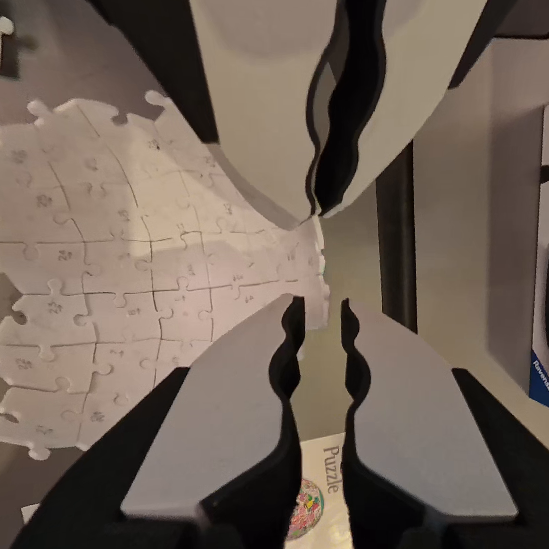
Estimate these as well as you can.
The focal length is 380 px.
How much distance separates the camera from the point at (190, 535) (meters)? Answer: About 0.057 m.
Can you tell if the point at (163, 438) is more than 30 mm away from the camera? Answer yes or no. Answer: yes
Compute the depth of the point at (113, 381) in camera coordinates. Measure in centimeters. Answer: 17.1 cm.
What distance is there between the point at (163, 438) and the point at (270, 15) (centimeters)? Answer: Estimated: 7.9 cm.
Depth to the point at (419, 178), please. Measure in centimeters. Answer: 22.2 cm from the camera.
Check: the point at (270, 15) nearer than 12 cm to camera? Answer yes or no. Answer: yes
